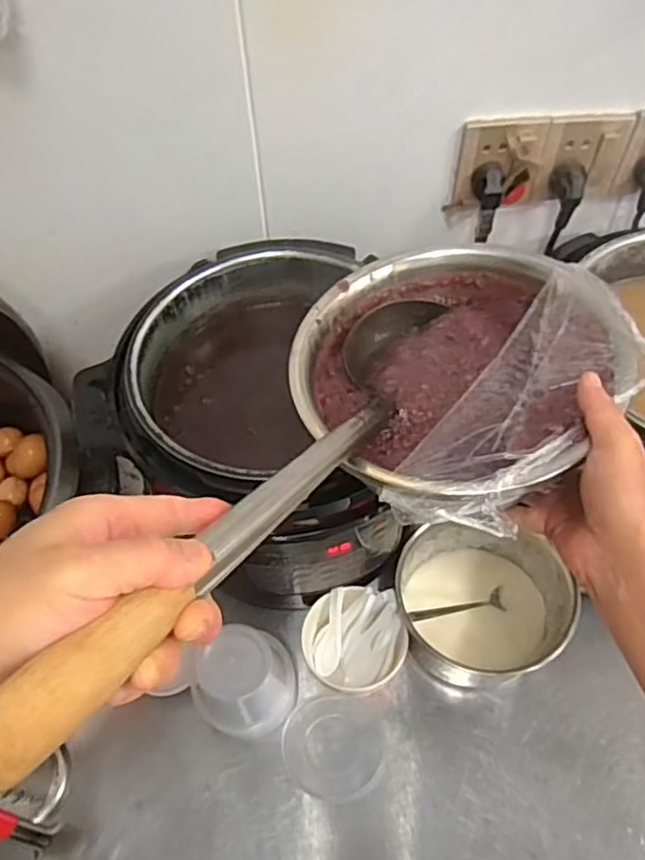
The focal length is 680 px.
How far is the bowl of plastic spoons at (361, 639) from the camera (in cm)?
77.8
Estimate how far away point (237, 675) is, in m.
0.693
